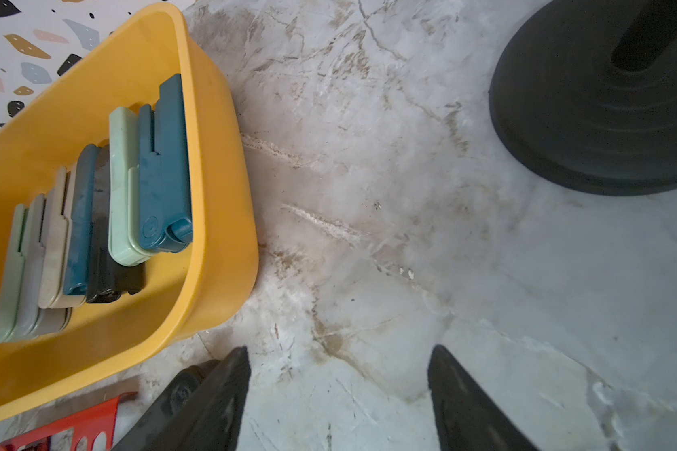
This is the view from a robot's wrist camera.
How far does the yellow box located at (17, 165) sit from the gripper fingertips? Roughly is fine.
=> 0.42 m.
